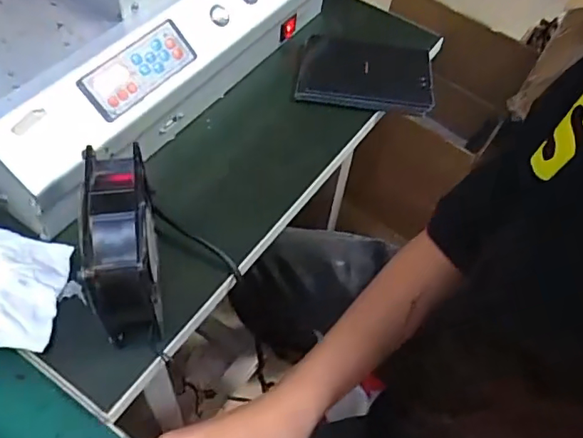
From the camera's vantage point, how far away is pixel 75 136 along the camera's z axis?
1.458ft

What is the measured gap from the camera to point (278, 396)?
337mm

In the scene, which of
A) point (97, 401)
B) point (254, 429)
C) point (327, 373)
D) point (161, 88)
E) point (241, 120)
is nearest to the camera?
point (254, 429)

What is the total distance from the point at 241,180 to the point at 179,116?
0.301 feet

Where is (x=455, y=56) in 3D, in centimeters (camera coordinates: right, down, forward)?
(31.6, -31.2, 104.4)

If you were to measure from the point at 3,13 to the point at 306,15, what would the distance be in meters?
0.34

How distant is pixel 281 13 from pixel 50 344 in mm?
411

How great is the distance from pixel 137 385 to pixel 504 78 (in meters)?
0.96

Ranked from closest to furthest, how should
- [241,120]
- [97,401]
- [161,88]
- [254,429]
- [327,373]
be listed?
[254,429] < [327,373] < [97,401] < [161,88] < [241,120]

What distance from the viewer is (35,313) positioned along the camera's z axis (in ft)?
1.44

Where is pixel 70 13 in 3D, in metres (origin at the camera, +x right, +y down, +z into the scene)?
(-0.201, -0.187, 0.494)

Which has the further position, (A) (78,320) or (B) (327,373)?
(A) (78,320)

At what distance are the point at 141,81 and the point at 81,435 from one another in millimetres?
298

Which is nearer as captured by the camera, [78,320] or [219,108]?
[78,320]

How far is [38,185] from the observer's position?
42.5 cm

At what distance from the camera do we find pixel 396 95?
619 millimetres

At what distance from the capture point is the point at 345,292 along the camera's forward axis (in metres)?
0.67

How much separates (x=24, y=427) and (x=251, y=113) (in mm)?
376

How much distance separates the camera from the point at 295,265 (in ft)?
2.36

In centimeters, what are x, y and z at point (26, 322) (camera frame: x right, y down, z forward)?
(-21.1, 8.2, 43.3)

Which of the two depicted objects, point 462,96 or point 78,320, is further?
point 462,96

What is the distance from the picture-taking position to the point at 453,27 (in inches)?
39.94

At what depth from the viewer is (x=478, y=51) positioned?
3.455ft
